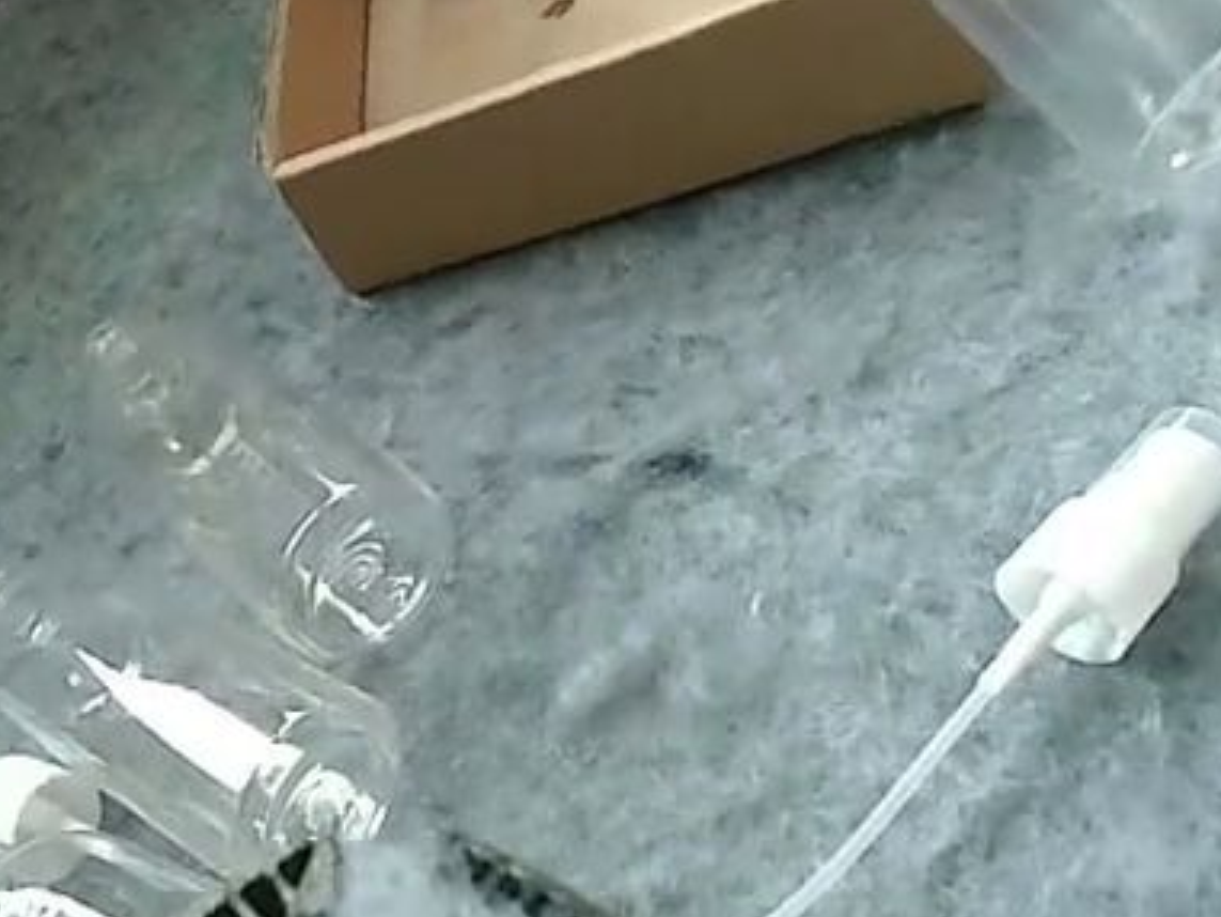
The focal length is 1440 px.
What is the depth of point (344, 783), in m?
0.283
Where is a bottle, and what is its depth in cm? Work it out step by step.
Pixel: (331, 540)
Edges: (190, 540), (312, 418)
Size in pixels = √((312 - 190)² + (540 - 418)²) = 173 px
Actual size ≈ 4.0 cm
Distance = focal length · actual size / size in pixels = 1440 · 4.0 / 173 = 33.3 cm
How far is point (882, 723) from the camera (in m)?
0.246
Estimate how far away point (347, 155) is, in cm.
31.3
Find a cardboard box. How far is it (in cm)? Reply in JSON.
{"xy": [722, 33], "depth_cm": 28.6}
